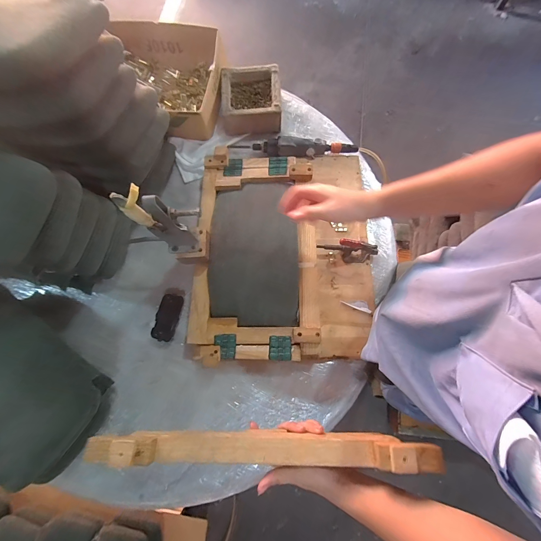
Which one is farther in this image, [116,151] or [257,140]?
[257,140]

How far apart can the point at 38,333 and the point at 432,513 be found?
2.588ft

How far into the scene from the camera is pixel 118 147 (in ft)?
1.866

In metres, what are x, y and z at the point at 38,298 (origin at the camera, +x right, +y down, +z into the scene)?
(-0.559, 0.067, 0.658)

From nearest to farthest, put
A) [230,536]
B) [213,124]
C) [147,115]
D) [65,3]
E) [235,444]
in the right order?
[235,444] < [65,3] < [147,115] < [213,124] < [230,536]

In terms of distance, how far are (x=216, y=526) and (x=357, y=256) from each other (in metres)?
1.397

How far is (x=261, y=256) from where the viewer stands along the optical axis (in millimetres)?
638

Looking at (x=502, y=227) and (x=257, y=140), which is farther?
(x=257, y=140)

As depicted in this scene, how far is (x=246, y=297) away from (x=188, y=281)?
17.4 cm

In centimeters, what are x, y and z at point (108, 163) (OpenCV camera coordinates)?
(-34.8, -23.1, 58.8)

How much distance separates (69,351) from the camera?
2.011 feet

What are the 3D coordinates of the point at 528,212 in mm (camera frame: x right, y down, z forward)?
(226, -51, 240)

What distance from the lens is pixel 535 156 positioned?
33.1cm

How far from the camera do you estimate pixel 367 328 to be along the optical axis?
2.067ft

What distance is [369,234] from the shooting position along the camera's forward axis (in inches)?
27.85

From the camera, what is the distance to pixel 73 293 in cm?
68.8

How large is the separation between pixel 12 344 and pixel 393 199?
78.6cm

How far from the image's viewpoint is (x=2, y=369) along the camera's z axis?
53.8cm

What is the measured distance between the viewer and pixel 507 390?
20.9 cm

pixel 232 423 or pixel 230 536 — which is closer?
pixel 232 423

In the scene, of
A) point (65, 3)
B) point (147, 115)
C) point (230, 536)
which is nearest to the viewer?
point (65, 3)

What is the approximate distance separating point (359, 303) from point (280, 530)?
4.551ft

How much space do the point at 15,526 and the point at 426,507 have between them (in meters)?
1.405
